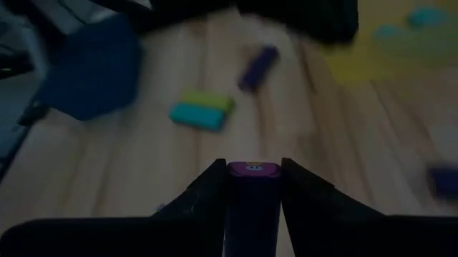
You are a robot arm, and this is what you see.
the purple block @ (261, 63)_width (cm): 2.6
